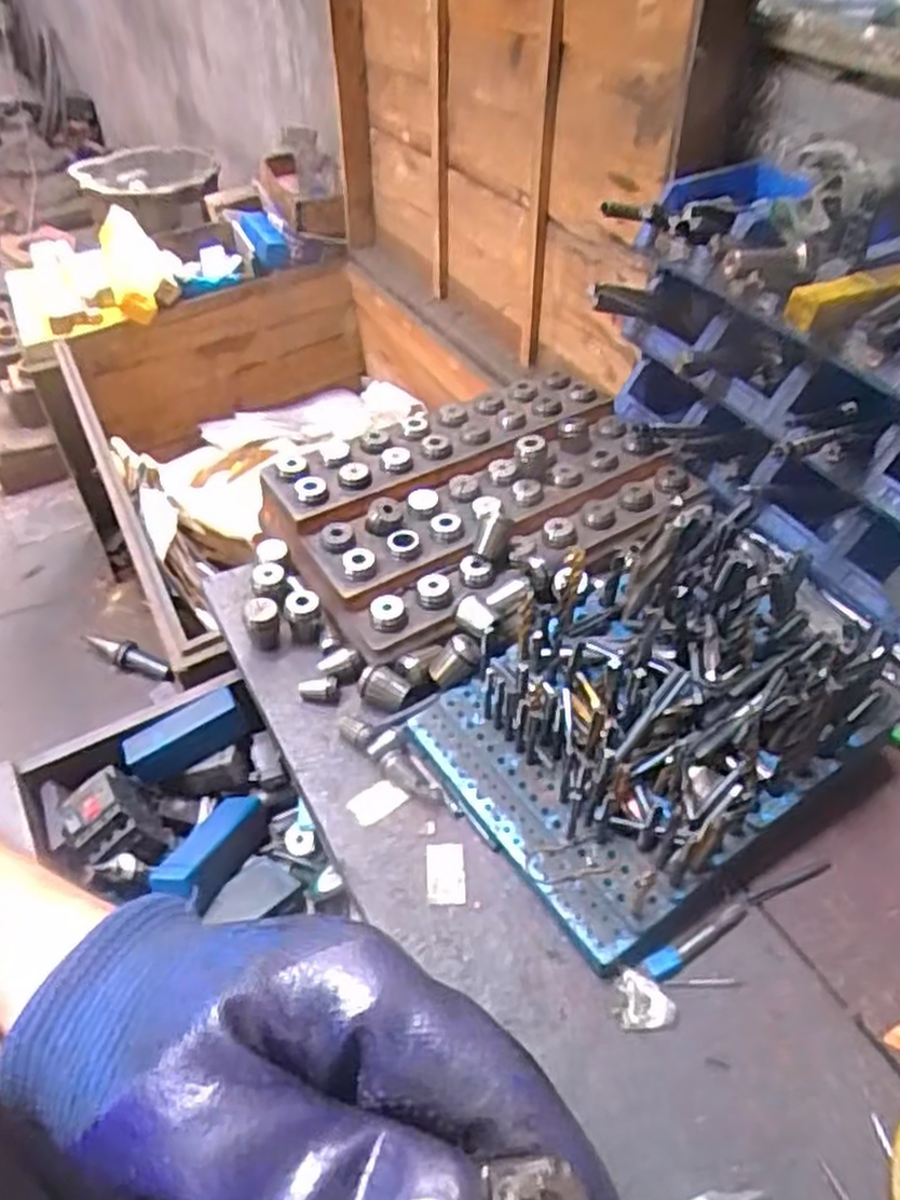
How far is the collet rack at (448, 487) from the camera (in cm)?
80.9
